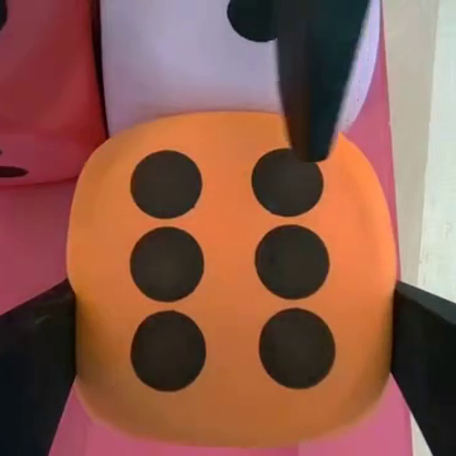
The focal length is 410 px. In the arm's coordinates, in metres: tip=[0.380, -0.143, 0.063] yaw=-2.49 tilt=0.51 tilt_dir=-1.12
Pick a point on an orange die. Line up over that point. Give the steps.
Orange die: pixel (227, 253)
Spot straight below the gripper: (234, 295)
Error right in the picture ≈ -0.003 m
Error up in the picture ≈ 0.011 m
Picture right, in the arm's axes = (cos(yaw), sin(yaw)) = (cos(-2.49), sin(-2.49)) = (-0.795, -0.606)
Picture up, in the arm's axes = (-sin(yaw), cos(yaw)) = (0.606, -0.795)
Move = error right * picture right + error up * picture up = -0.003 * (-0.795, -0.606) + 0.011 * (0.606, -0.795) = (0.009, -0.007) m
New position = tip + move = (0.380, -0.143) + (0.009, -0.007) = (0.389, -0.150) m
Length of the move = sqrt(0.009^2 + (-0.007)^2) = 0.011 m
Lined up before moving (within 0.02 m)? 0.011 < 0.02, so yes
